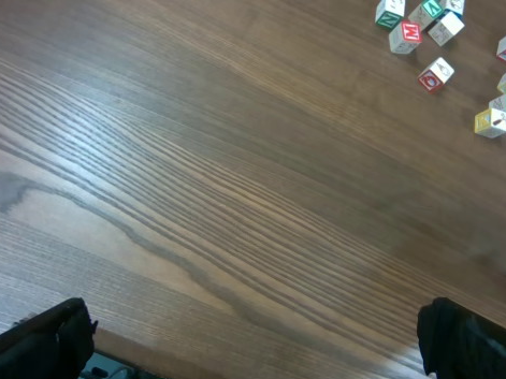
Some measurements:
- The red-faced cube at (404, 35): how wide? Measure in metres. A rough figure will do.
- Just about 0.04 metres.
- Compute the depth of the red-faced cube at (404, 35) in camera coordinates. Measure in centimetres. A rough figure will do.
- 48 centimetres, roughly.
